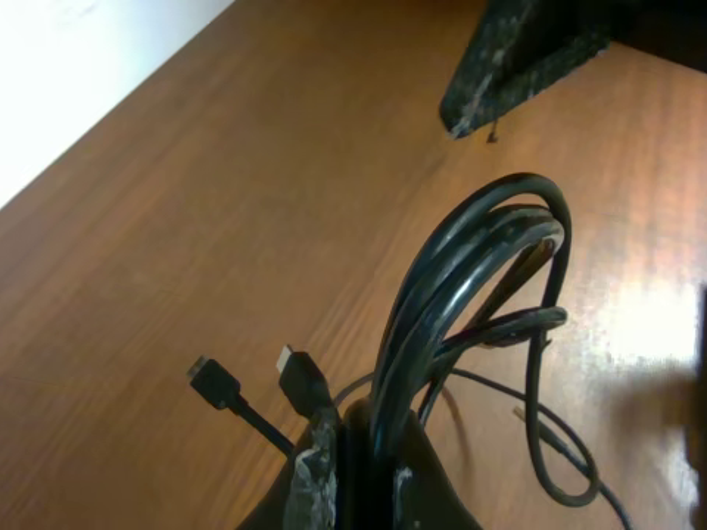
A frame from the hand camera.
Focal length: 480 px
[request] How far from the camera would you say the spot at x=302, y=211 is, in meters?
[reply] Depth: 0.536 m.
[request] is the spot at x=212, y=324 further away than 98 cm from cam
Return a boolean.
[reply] False
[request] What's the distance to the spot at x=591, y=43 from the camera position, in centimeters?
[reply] That's 16.6 cm.
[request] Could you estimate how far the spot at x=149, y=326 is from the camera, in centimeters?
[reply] Its depth is about 46.3 cm.
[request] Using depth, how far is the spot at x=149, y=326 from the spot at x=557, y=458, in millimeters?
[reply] About 386 mm, straight-line.
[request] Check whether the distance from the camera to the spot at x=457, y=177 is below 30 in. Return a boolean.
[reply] True
